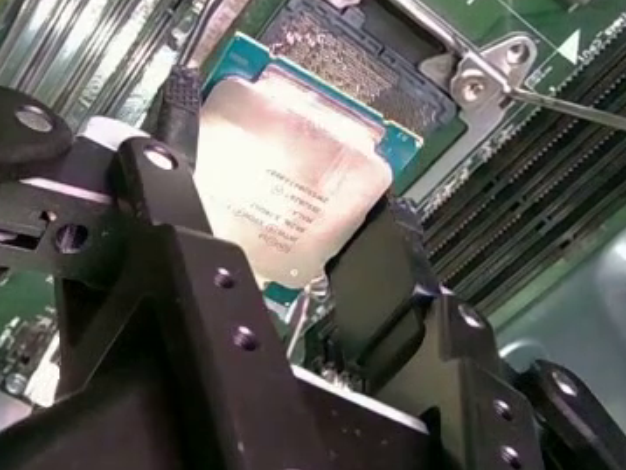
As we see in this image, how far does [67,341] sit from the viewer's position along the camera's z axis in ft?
0.334

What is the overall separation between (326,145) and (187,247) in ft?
0.207

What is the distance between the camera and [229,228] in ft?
0.492

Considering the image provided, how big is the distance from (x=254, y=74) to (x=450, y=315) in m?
0.060

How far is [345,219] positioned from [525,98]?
0.182 feet

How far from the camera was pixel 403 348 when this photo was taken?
0.124 meters

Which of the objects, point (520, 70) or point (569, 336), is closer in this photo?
point (520, 70)

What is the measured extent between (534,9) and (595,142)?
4.0 cm

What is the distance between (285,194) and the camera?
14.7 centimetres

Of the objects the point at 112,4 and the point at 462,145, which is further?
the point at 462,145

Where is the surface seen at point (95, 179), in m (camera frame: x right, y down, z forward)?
(-0.033, -0.009, 0.104)

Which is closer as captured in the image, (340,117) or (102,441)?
(102,441)

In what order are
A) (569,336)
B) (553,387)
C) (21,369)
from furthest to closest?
(21,369), (569,336), (553,387)

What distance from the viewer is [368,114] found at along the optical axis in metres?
0.150

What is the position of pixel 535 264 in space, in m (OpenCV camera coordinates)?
(0.064, 0.009, 0.211)

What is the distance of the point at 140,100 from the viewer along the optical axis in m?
0.175

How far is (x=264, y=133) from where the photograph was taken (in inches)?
5.50

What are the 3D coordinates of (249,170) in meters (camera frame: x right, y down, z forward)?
(-0.013, -0.013, 0.143)

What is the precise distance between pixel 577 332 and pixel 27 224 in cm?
16.0

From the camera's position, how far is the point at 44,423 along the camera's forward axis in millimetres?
63

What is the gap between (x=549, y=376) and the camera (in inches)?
4.82

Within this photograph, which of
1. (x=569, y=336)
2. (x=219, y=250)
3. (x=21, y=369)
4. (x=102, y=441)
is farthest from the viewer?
(x=21, y=369)

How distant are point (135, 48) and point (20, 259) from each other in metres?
0.084
